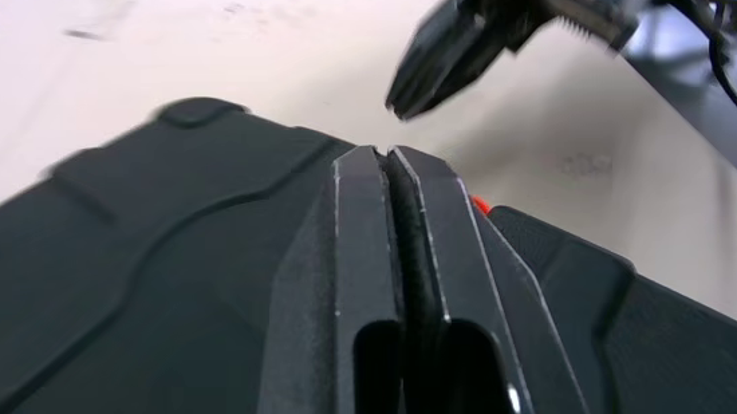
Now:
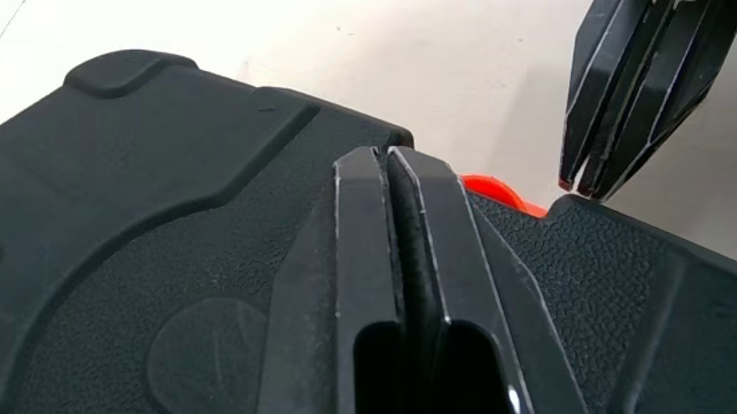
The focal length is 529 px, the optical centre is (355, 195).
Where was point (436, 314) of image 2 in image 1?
on the gripper
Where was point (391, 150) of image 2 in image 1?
on the gripper
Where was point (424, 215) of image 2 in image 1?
on the gripper
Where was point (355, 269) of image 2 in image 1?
on the gripper
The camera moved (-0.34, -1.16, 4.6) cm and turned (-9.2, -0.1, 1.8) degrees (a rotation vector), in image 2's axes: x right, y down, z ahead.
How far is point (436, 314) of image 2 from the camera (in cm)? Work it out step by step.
In image 1: it moves with the camera, so can't triangulate
Depth ~ 5.8 cm
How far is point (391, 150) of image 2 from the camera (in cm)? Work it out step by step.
In image 1: it moves with the camera, so can't triangulate
Depth ~ 8.9 cm
